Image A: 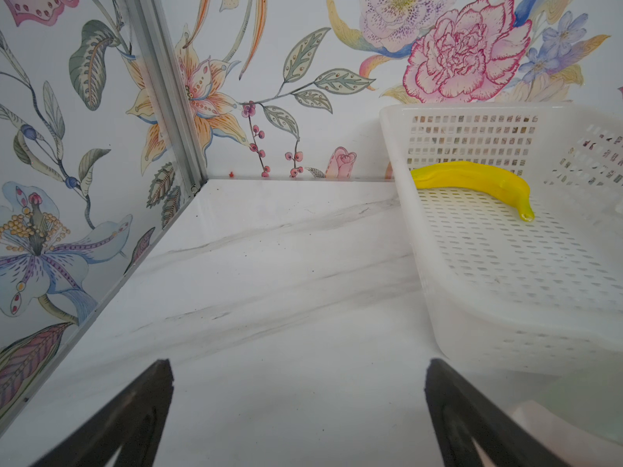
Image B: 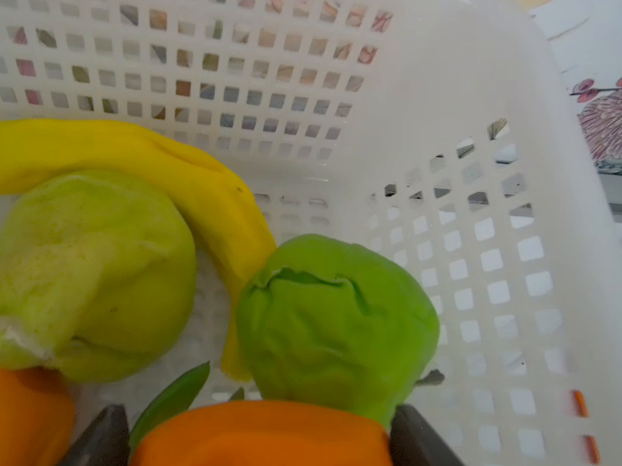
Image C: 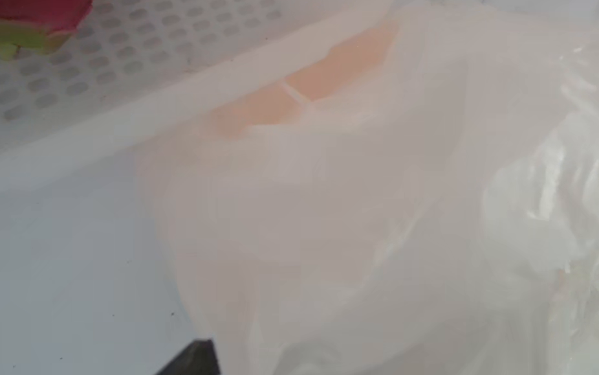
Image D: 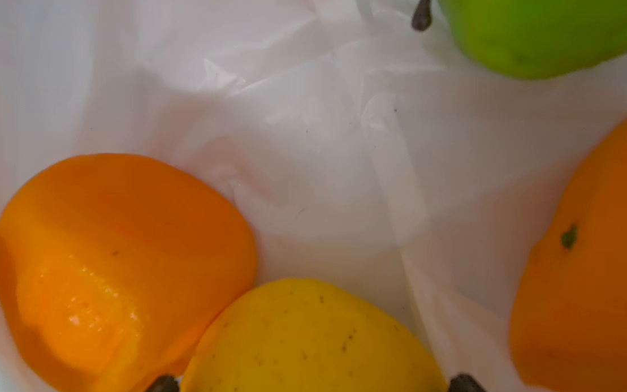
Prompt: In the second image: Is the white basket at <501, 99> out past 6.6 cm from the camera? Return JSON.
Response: {"value": true}

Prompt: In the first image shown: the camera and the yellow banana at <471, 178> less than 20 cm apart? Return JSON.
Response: {"value": false}

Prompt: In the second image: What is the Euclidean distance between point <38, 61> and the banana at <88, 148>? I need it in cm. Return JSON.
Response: {"value_cm": 4.2}

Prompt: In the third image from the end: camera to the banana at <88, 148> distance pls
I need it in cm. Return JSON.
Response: {"value_cm": 14.5}

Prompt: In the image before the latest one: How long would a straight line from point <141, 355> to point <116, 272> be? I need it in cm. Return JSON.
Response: {"value_cm": 5.0}

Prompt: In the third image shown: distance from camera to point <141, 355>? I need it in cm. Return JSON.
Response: {"value_cm": 31.7}

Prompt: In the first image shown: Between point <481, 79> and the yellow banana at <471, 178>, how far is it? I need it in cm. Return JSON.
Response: {"value_cm": 14.2}

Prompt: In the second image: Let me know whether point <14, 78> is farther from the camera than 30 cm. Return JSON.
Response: {"value": false}

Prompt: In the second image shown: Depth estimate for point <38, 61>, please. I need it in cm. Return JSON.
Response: {"value_cm": 14.7}

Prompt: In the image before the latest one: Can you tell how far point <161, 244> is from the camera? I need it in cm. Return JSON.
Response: {"value_cm": 31.7}

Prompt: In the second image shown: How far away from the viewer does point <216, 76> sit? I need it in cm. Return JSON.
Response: {"value_cm": 16.5}

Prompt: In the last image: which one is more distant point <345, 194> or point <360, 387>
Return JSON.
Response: {"value": "point <345, 194>"}

